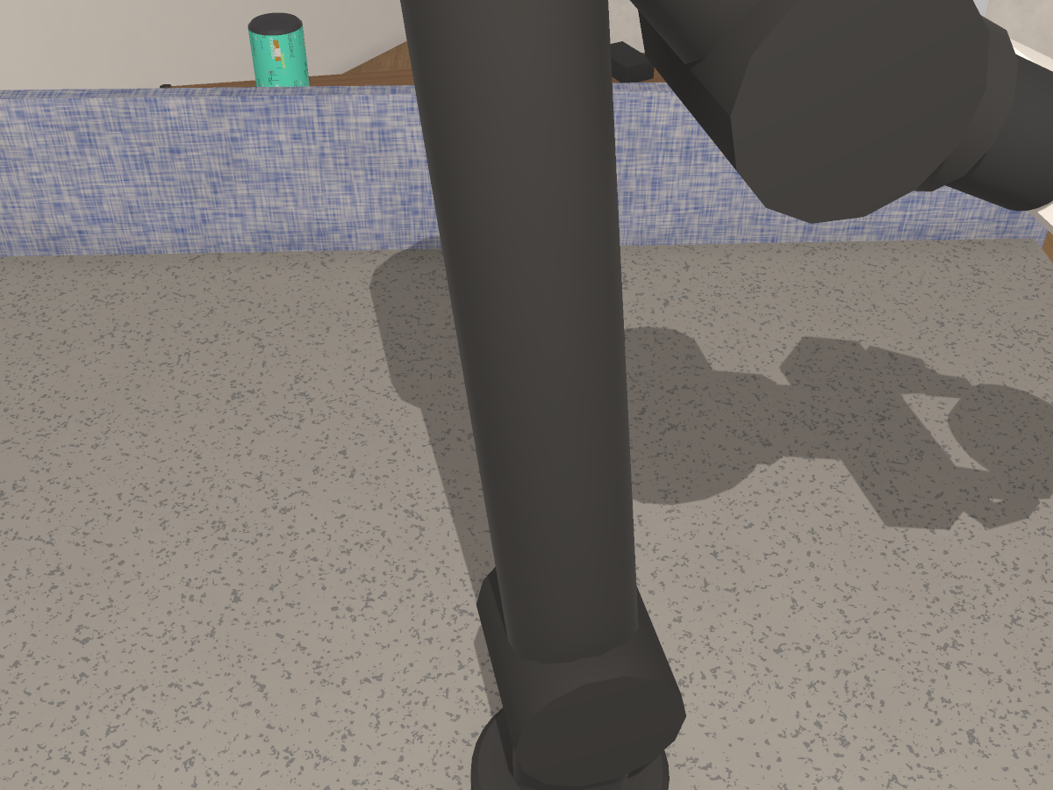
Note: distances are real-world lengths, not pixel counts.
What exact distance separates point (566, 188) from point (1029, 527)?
0.624 meters

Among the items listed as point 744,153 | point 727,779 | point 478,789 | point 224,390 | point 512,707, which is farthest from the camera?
point 224,390

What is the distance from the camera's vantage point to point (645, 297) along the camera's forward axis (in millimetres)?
1092

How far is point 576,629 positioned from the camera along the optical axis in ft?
1.729

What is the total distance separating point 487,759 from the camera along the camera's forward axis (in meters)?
0.658

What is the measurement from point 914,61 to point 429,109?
0.507 feet

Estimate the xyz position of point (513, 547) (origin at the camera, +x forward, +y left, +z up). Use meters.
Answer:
(0.501, 0.006, -0.067)

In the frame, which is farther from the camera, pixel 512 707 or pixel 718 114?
pixel 512 707

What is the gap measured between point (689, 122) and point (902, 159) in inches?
28.67

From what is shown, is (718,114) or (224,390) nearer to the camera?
(718,114)

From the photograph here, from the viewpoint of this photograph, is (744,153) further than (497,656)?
No

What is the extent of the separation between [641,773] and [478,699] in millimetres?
128

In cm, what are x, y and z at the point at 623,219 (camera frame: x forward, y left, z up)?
(114.5, -9.8, 17.7)

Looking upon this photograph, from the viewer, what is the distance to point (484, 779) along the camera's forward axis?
64.8 centimetres

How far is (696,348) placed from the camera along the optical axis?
1029 mm

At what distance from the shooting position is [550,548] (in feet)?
1.610

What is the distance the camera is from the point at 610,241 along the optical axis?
0.410 meters

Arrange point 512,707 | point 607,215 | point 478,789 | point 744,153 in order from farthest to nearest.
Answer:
point 478,789
point 512,707
point 607,215
point 744,153

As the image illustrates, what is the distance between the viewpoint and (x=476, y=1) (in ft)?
1.103

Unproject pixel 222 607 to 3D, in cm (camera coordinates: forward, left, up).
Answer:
(78.9, 21.1, -14.8)

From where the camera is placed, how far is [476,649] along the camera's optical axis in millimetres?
763

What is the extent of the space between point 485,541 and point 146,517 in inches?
10.10

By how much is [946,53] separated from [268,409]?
70.4 centimetres
